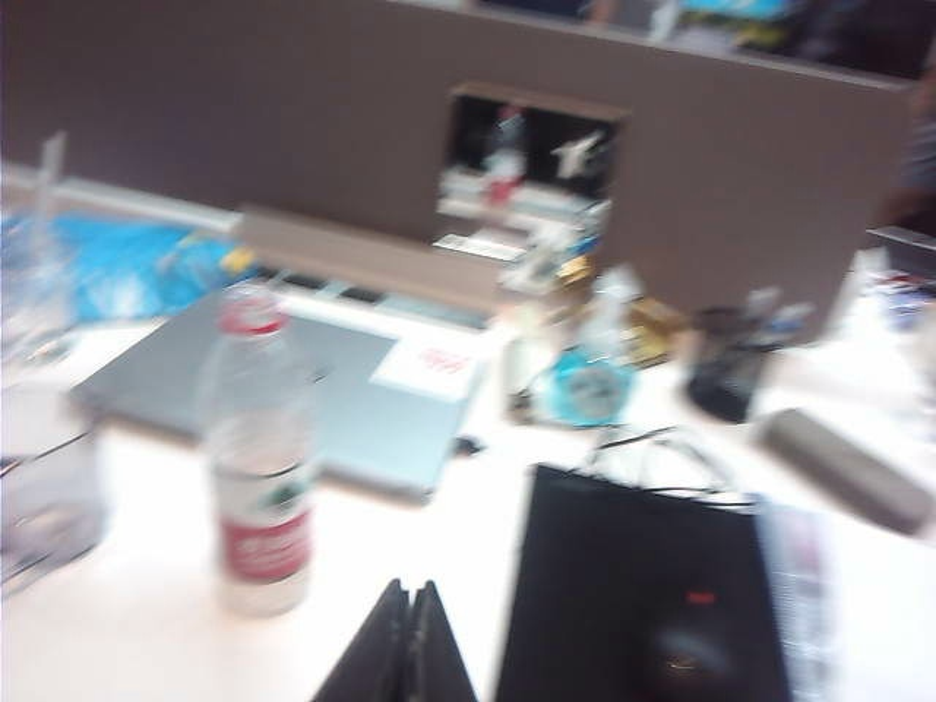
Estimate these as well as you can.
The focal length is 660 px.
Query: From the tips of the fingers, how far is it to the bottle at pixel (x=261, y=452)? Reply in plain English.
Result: approx 29.2 cm
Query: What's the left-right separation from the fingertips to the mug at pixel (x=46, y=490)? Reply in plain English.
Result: Should be 27.1 cm left.
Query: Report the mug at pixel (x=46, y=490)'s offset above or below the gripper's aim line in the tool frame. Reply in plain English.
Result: It's 21.9 cm down in the gripper's frame.
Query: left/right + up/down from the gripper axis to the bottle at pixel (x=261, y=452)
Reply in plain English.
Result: Go 11.4 cm left and 15.8 cm down.
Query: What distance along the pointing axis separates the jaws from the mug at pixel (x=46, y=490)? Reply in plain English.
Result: 24.9 cm in the pointing direction.
